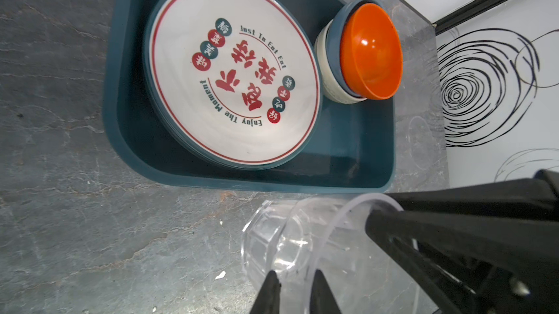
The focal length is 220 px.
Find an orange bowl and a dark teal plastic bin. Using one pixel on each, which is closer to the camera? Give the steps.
Orange bowl: at (370, 52), depth ≈ 31.7 cm
Dark teal plastic bin: at (344, 161), depth ≈ 37.4 cm
Compare the depths: 31.7 < 37.4
Answer: orange bowl
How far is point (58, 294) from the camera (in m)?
0.177
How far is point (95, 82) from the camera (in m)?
0.203
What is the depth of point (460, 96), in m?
0.660
